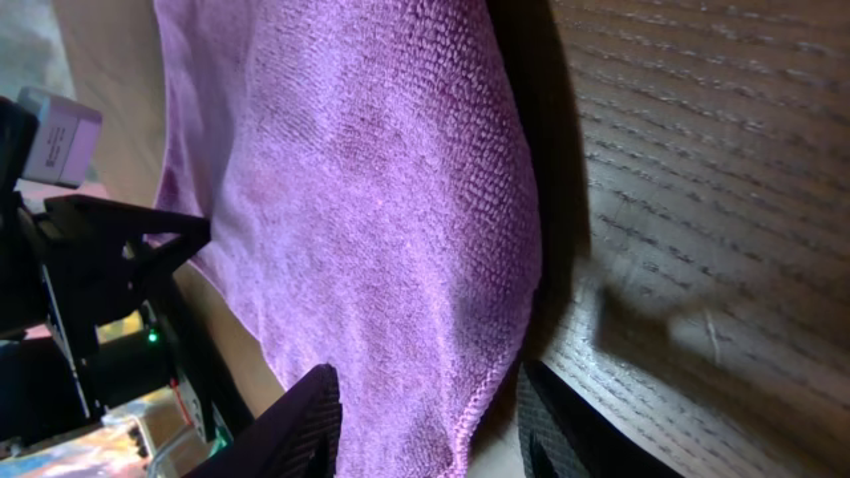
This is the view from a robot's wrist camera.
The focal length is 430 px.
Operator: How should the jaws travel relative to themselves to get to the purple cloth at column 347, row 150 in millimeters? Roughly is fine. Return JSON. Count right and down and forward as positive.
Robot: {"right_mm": -24, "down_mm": -38, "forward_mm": 68}
